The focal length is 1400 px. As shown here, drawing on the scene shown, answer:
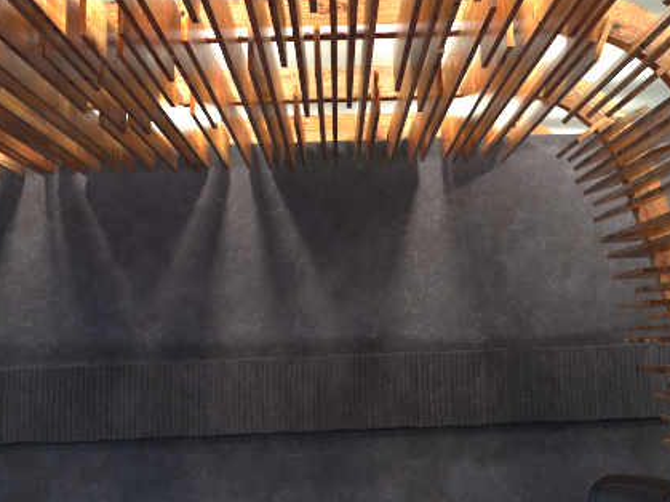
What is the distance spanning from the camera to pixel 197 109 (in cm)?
692

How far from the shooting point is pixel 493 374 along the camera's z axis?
910 cm

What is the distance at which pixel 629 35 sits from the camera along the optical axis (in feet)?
19.4

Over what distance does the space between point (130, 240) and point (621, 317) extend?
10.4ft

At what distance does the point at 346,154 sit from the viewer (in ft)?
30.2

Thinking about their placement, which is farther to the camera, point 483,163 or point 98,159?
point 483,163

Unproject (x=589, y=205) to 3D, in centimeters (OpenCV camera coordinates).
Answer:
(165, -29, 918)

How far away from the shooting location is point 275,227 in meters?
9.19

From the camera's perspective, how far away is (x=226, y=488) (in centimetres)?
909

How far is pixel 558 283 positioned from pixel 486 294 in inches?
18.4

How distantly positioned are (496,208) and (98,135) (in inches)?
109

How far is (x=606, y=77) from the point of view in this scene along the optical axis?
5926 millimetres

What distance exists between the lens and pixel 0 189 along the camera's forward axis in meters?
9.20

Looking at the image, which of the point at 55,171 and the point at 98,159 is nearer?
the point at 98,159

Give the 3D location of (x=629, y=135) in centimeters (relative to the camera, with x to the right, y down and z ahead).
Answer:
(137, -53, 651)

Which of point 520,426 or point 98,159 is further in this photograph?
point 520,426

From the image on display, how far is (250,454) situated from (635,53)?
4548mm

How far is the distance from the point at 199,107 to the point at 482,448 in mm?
3248

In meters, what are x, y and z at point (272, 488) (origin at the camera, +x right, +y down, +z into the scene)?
(-0.38, 1.42, 9.09)

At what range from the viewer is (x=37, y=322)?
360 inches

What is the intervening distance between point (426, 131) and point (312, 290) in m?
1.84
